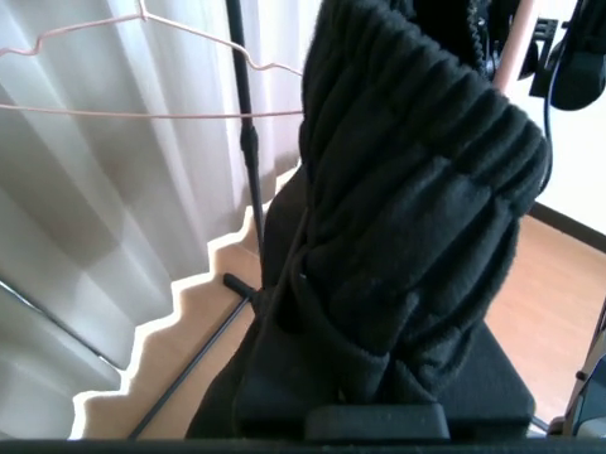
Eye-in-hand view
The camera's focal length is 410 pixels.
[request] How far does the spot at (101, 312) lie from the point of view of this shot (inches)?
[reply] 45.7 inches.
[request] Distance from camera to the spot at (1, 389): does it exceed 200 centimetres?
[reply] no
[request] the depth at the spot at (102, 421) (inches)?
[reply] Depth: 50.5 inches.
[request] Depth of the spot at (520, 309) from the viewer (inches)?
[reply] 58.9 inches from the camera.
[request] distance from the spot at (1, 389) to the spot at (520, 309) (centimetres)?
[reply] That's roughly 158.8 centimetres.
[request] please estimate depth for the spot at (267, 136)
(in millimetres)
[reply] The camera is 1428 millimetres from the spot at (267, 136).
